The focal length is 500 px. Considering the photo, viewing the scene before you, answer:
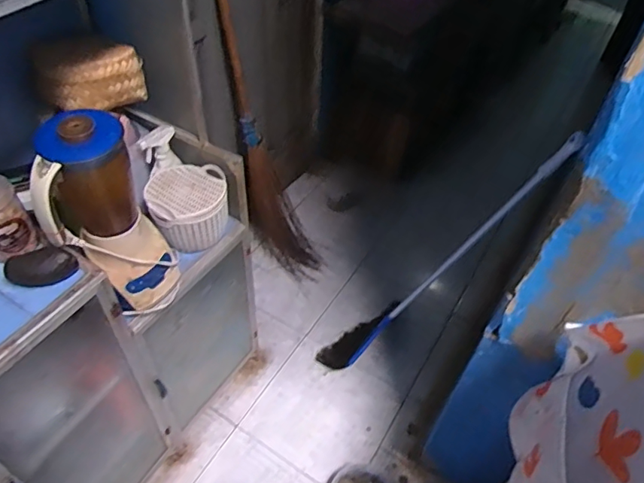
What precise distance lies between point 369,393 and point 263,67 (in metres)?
1.175

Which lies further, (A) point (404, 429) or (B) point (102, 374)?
(A) point (404, 429)

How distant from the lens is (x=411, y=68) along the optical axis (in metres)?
2.118

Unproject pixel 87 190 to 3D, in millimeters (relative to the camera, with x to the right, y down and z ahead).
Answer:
(-414, -90, 857)

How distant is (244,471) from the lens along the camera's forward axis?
1489 millimetres

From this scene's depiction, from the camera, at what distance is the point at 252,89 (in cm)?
173.8

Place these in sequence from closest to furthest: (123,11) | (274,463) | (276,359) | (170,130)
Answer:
(123,11)
(170,130)
(274,463)
(276,359)

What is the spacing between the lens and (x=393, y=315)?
1583 mm

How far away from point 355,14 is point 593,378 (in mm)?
1785

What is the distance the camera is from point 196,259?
1.149m

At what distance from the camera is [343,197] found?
2250mm

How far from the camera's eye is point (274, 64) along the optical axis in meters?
1.790

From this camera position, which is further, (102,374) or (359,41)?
(359,41)

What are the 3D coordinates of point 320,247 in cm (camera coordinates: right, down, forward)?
(-1.0, 2.4, 212.2)

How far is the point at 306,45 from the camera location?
75.01 inches

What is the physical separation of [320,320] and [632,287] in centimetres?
124.1

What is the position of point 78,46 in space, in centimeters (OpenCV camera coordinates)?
(-47.4, -38.0, 94.3)

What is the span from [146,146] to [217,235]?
0.255 meters

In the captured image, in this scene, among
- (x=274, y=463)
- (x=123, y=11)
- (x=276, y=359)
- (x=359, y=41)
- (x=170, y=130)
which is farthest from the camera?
(x=359, y=41)

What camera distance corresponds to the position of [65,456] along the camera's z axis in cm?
103.4

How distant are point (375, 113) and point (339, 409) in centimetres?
130.0

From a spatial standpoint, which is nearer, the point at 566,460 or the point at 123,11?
the point at 566,460

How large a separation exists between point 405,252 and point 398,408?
61.8 cm
